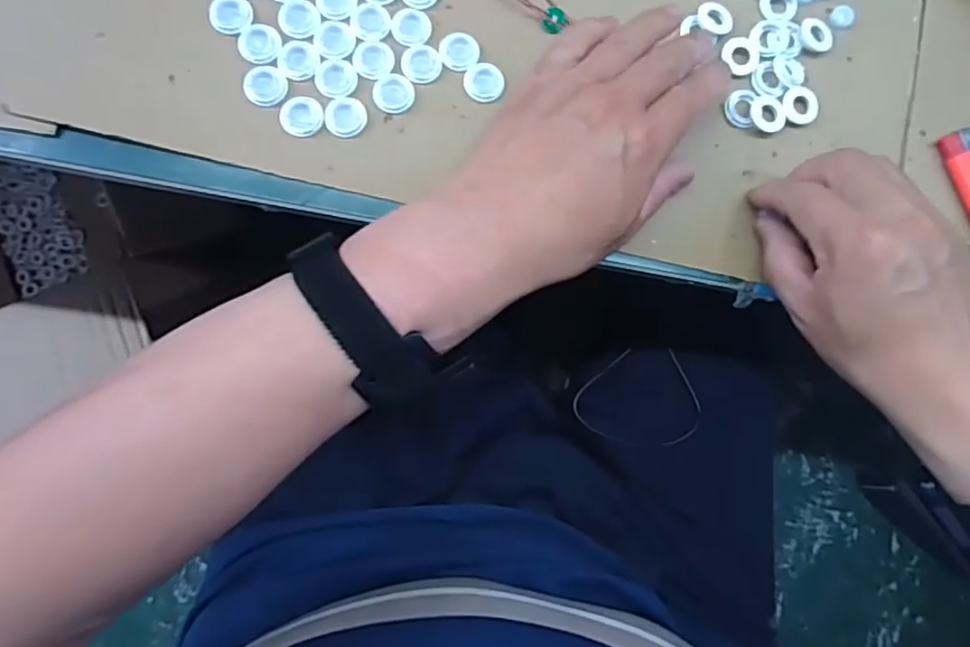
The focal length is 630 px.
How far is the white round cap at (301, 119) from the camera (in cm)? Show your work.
Edges: (278, 117), (324, 117)
Physical size: about 2.5 cm
Size in pixels = 324 - 278 = 46 px
Distance from the camera = focal length * physical size / size in pixels = 630 * 2.5 / 46 = 34.2 cm
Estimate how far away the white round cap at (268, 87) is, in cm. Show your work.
Edges: (242, 87), (288, 87)
Physical size: about 2.6 cm
Size in pixels = 288 - 242 = 46 px
Distance from the camera = focal length * physical size / size in pixels = 630 * 2.6 / 46 = 35.6 cm
